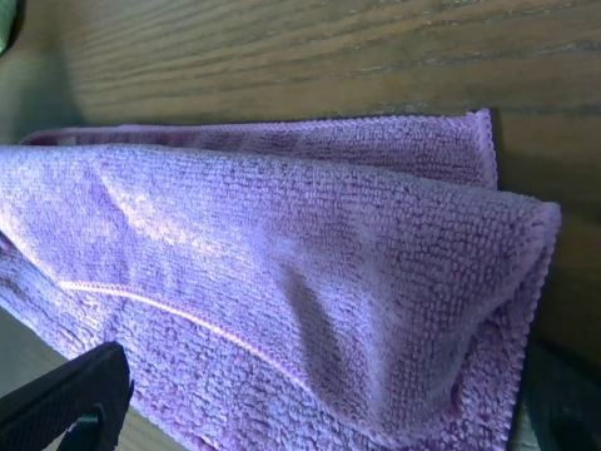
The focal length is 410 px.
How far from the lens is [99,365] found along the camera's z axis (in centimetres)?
8.8

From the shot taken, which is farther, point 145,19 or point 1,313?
point 1,313

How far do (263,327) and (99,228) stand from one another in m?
0.095

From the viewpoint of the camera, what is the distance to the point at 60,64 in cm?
27.6

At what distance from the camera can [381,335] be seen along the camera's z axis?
0.313ft

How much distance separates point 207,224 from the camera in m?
0.131

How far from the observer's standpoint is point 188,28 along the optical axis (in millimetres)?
192

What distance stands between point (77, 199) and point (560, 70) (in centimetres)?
18.1

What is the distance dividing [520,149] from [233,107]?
11.1 centimetres

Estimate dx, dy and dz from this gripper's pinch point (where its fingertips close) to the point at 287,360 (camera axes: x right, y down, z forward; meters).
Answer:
(-0.008, 0.005, 0.024)

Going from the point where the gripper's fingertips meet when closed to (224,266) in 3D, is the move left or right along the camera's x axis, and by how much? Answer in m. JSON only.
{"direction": "left", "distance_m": 0.028}

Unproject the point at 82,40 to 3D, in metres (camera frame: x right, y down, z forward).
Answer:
(-0.138, -0.117, 0.260)

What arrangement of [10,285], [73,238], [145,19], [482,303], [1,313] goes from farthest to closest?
[1,313] > [10,285] > [145,19] > [73,238] > [482,303]

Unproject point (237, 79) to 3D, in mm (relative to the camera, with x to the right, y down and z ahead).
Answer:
(-26, -60, 168)

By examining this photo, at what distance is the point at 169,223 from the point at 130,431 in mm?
108

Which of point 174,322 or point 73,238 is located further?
point 73,238

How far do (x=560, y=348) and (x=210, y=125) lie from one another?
14.5 centimetres

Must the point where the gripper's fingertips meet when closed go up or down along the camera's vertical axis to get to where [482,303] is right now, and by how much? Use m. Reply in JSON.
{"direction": "up", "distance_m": 0.018}

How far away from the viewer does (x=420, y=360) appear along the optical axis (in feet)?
0.298

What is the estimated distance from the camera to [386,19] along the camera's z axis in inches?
5.03

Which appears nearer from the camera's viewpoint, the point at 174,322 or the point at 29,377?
the point at 174,322

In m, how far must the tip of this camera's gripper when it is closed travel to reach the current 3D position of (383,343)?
0.017

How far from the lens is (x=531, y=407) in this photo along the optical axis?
0.087 meters

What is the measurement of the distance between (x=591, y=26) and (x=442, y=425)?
0.102m

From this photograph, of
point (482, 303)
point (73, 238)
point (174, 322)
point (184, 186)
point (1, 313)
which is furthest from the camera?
point (1, 313)

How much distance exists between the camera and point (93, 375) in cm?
8.5

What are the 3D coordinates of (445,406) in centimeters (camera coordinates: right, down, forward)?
(3.5, 4.3, 9.5)
